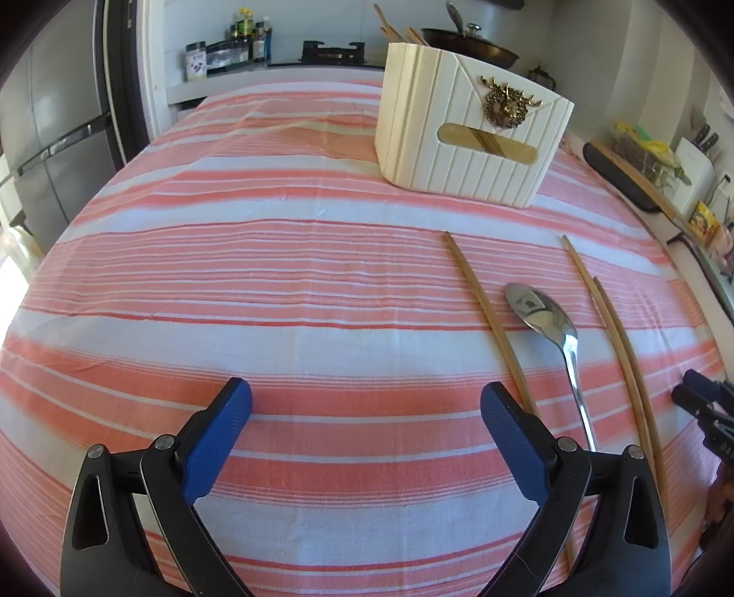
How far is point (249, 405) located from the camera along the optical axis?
0.103 meters

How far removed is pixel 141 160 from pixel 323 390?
38.9cm

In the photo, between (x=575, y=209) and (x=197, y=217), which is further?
(x=575, y=209)

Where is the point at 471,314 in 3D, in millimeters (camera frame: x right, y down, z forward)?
(59, 6, 148)

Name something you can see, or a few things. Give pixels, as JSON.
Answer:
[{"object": "steel fridge", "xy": [50, 133]}]

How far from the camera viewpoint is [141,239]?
0.517 feet

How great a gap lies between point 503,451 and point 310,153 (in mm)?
279

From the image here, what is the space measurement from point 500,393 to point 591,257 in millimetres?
221

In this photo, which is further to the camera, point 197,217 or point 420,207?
point 420,207

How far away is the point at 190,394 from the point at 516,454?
13.0 cm

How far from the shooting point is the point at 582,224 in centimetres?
24.8

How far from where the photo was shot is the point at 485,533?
0.079 m

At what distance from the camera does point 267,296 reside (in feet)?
0.461

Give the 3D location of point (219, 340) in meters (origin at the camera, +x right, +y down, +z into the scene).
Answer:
(-0.069, 0.017, 0.122)

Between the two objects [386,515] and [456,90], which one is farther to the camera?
[456,90]

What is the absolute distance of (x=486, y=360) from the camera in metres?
0.131

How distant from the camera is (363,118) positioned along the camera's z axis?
1.110ft

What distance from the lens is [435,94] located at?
0.157m
